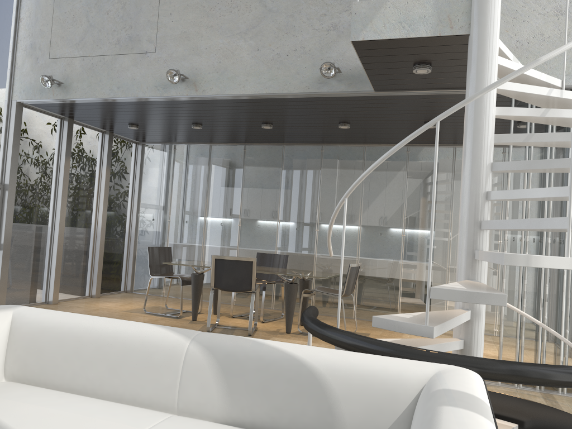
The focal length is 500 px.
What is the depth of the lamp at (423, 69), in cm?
415.4
